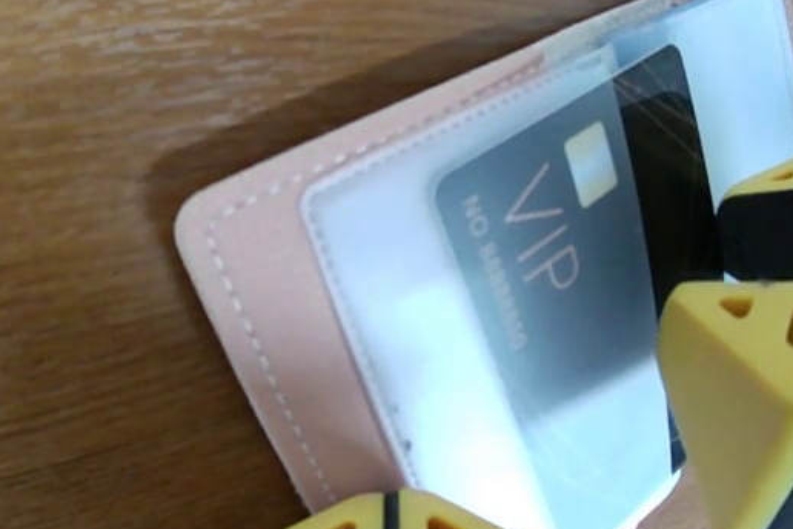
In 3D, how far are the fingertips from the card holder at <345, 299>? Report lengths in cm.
3.6 cm
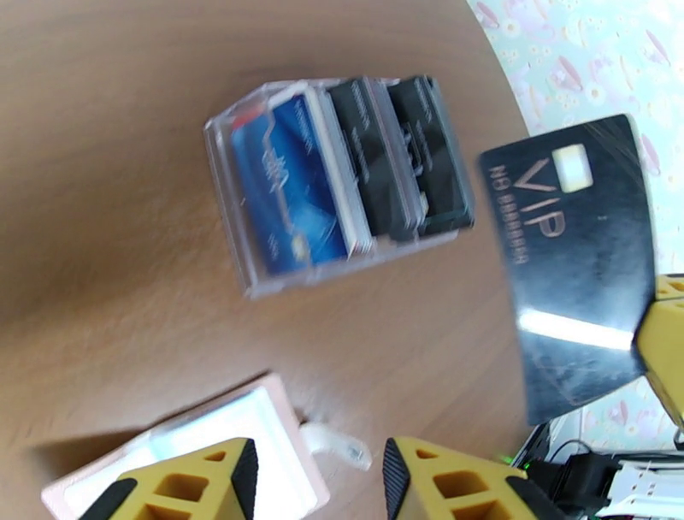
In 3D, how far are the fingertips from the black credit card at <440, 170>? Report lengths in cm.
15.6 cm
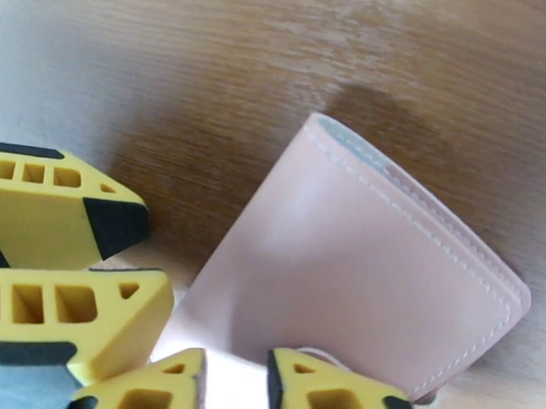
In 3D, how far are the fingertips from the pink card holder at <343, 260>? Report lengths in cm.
3.6 cm
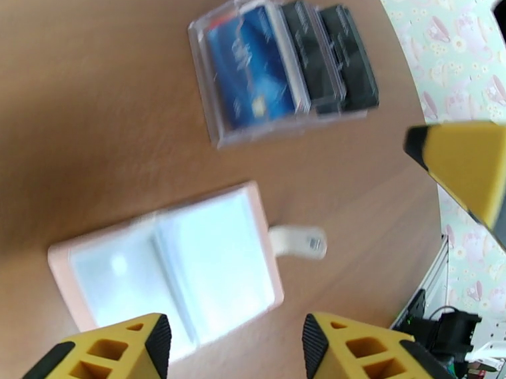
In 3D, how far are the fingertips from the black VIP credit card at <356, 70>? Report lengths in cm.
19.6 cm
